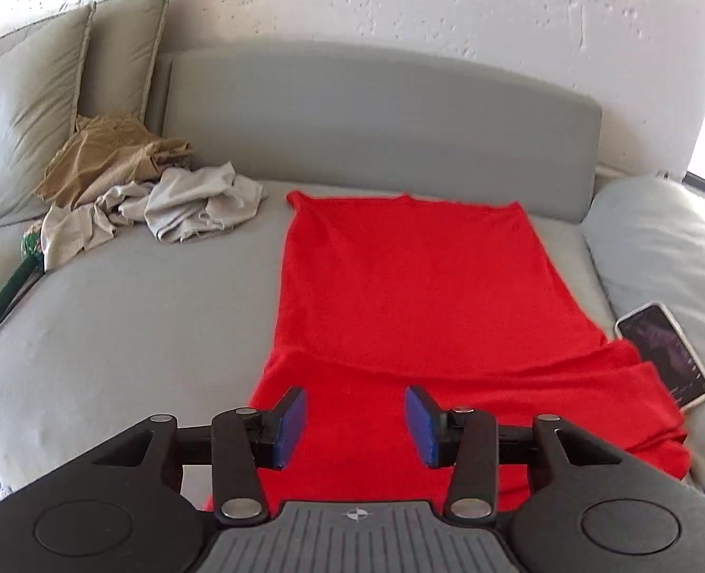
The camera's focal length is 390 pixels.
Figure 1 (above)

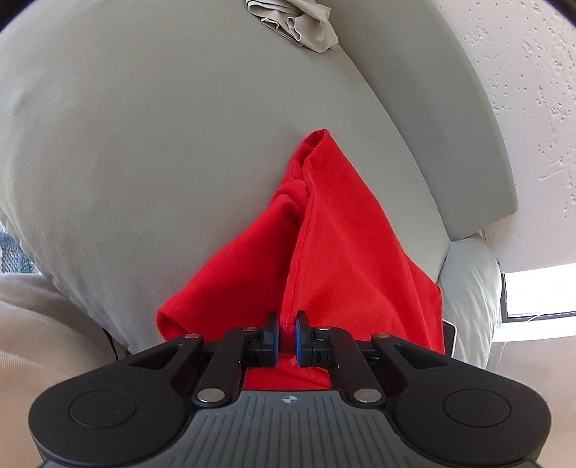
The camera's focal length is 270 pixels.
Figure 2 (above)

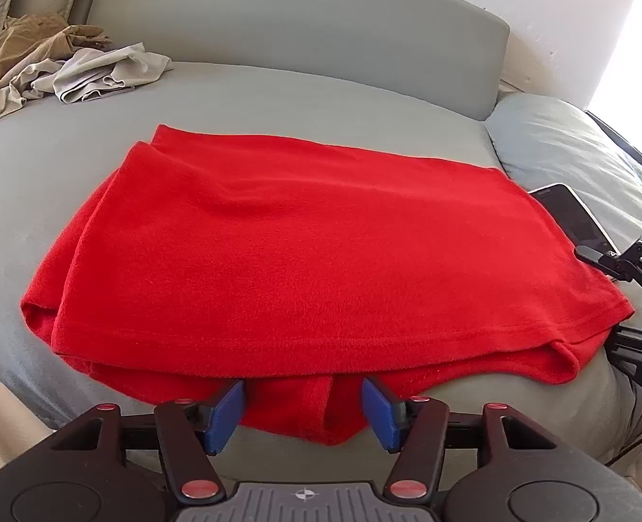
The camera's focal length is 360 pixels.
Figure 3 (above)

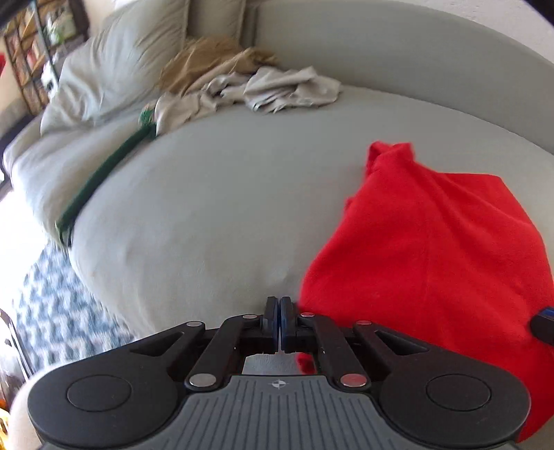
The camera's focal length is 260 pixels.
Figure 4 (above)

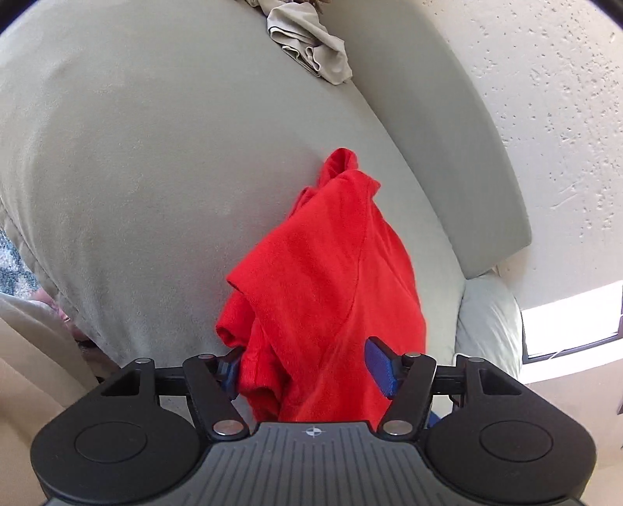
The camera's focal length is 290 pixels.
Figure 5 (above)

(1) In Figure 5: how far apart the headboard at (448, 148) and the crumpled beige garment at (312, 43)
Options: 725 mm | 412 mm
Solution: 412 mm
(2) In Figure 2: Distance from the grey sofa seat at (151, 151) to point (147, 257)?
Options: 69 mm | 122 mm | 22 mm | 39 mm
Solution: 69 mm
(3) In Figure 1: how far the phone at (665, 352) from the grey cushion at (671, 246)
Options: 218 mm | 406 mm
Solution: 218 mm
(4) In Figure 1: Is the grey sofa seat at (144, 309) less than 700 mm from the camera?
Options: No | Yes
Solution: Yes
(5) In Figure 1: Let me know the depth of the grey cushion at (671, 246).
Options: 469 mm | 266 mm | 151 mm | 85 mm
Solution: 469 mm
